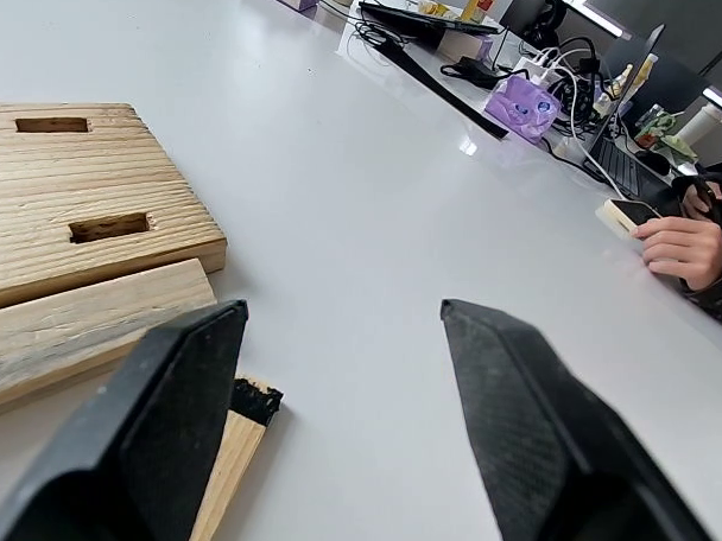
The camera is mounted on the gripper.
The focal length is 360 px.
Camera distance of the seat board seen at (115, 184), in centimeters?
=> 19.6 cm
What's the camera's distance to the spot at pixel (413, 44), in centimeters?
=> 77.5 cm
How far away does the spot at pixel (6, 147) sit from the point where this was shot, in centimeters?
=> 18.3 cm
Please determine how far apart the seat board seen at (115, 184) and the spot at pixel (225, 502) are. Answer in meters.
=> 0.169 m
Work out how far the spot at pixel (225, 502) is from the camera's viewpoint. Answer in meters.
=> 0.132 m
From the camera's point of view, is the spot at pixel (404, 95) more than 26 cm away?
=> yes
